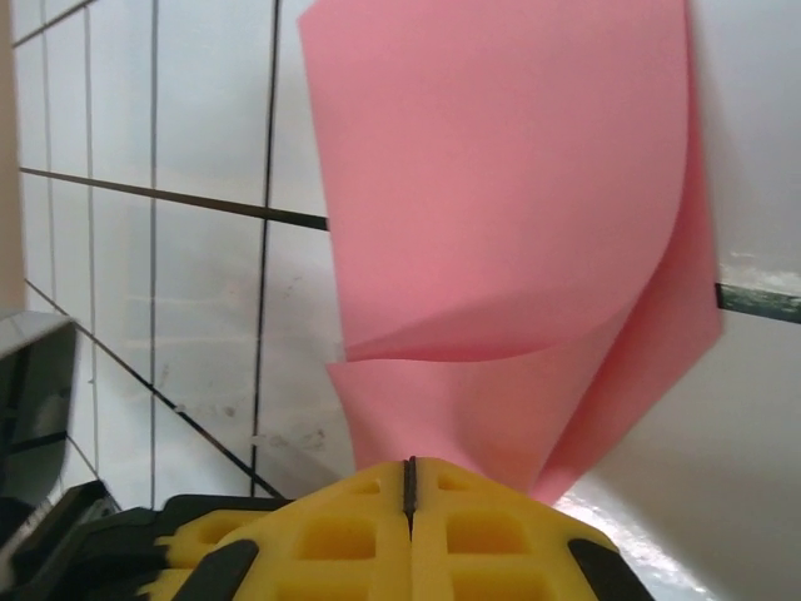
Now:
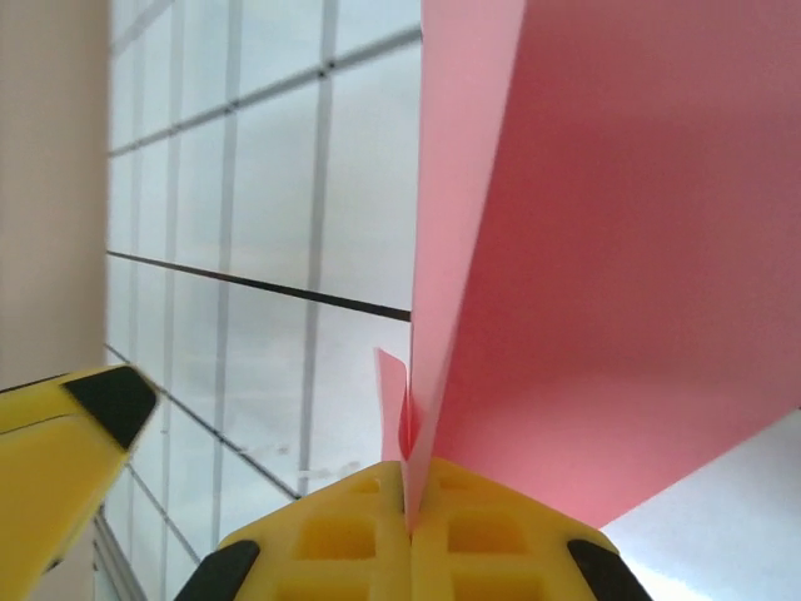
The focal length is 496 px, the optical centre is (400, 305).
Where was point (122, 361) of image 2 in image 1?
[44, 301]
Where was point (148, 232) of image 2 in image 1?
[65, 143]
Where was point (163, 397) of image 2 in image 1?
[87, 342]
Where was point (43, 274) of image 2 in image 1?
out of view
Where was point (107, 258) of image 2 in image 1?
[19, 174]
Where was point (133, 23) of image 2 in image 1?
out of view
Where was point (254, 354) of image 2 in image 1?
[191, 294]
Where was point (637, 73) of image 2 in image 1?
out of view
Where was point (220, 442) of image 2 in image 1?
[154, 397]
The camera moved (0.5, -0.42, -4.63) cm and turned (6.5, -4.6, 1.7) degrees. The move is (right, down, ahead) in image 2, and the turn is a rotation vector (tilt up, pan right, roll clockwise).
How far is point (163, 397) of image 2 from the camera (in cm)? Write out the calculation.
In image 1: (87, 342)
Lens distortion: small
With the camera's turn undone = (87, 342) rotated by (-6.5, 4.6, -1.7) degrees = (138, 405)
Shift in x = 138 - 163 = -25 px
Pixels from centre = 138 - 400 = -262 px
Depth = (focal length * move right - pixels from centre * move ahead) / shift = (496 * 0.5 - (-262) * (-4.63)) / (-25) = (248 - 1213.06) / (-25) = -965.06 / (-25) = 38.6 cm
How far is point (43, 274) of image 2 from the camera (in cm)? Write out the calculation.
In image 1: out of view, so can't triangulate
Estimated depth ~ 51.6 cm
